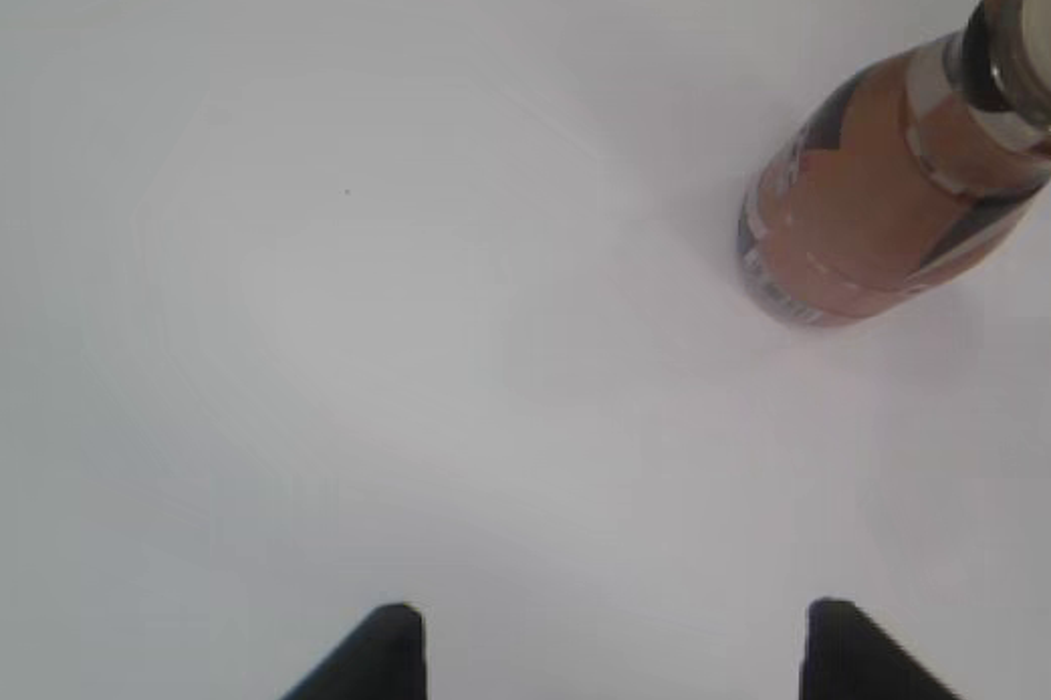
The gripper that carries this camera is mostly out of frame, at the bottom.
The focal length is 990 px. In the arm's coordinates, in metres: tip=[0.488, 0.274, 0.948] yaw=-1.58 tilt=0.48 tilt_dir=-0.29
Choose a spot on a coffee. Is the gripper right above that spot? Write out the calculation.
Coffee: pixel (922, 152)
Going straight down, the gripper lands at: (520, 575)
Error right in the image ≈ 0.076 m
Error up in the image ≈ 0.095 m
Image right, in the arm's axes = (cos(yaw), sin(yaw)) = (cos(-1.58), sin(-1.58)) = (-0.009, -1.000)
Image up, in the arm's axes = (-sin(yaw), cos(yaw)) = (1.000, -0.009)
Move = error right · image right + error up · image up = 0.076 · (-0.009, -1.000) + 0.095 · (1.000, -0.009) = (0.094, -0.077) m
New position = tip + move = (0.488, 0.274) + (0.094, -0.077) = (0.582, 0.197) m
Distance to move = √(0.094² + (-0.077)²) = 0.122 m
Lined up (within 0.02 m)? 0.122 ≥ 0.02, so no
